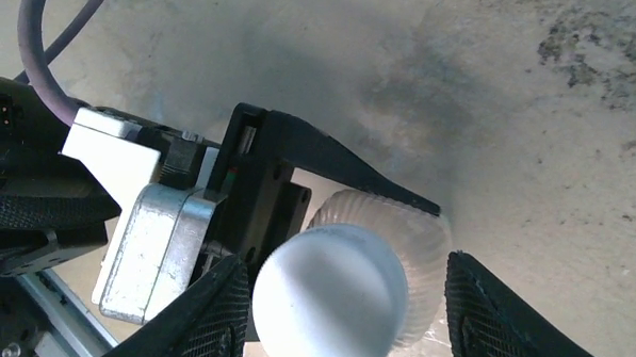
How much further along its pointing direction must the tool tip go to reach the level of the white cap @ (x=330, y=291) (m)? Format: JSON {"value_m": 0.005}
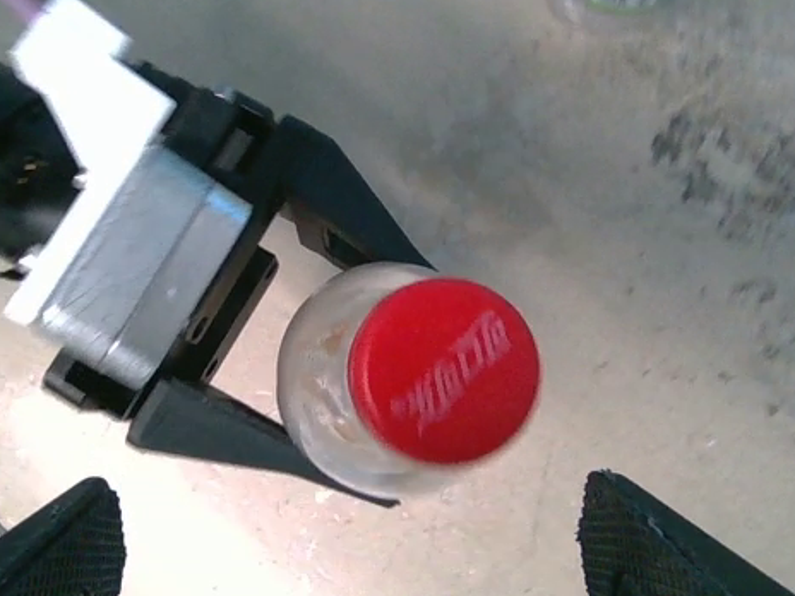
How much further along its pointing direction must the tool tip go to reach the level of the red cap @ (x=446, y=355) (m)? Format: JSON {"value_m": 0.016}
